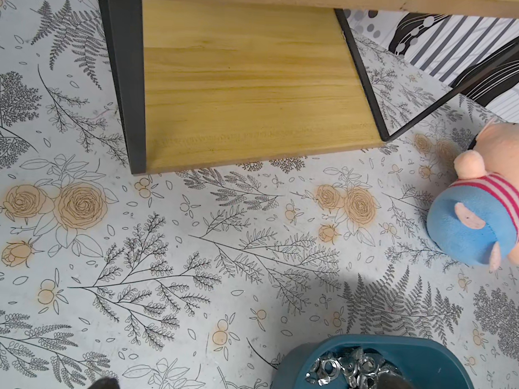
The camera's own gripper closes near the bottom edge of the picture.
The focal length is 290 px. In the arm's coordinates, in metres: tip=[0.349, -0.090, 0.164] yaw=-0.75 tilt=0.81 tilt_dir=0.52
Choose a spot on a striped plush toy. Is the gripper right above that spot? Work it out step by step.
Striped plush toy: at (515, 187)
Going straight down, the gripper lands at: (187, 346)
Offset right in the image ≈ 0.331 m
Offset up in the image ≈ 0.144 m
Image right, in the arm's axes = (cos(yaw), sin(yaw)) = (cos(-0.75), sin(-0.75)) = (0.732, -0.682)
Image up, in the arm's axes = (-sin(yaw), cos(yaw)) = (0.682, 0.732)
Move = offset right × image right + offset up × image up = 0.331 × (0.732, -0.682) + 0.144 × (0.682, 0.732) = (0.341, -0.120) m
New position = tip + move = (0.349, -0.090) + (0.341, -0.120) = (0.690, -0.210) m
Length of the move = √(0.341² + (-0.120)²) = 0.361 m
Lined up (within 0.02 m)? 0.361 ≥ 0.02, so no
